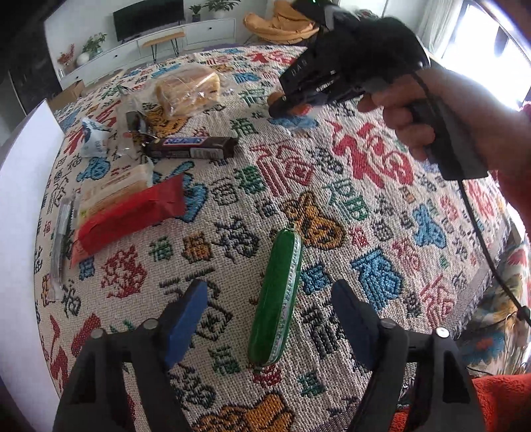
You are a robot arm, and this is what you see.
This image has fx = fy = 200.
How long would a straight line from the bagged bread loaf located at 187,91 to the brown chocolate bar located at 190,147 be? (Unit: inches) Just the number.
3.1
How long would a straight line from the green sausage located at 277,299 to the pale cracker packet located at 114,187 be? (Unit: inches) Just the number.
6.6
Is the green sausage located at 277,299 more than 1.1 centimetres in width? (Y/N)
Y.
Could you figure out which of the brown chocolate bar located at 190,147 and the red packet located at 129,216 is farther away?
brown chocolate bar
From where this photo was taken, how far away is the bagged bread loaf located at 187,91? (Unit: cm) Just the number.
17.7
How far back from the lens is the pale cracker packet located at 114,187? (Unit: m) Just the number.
0.145
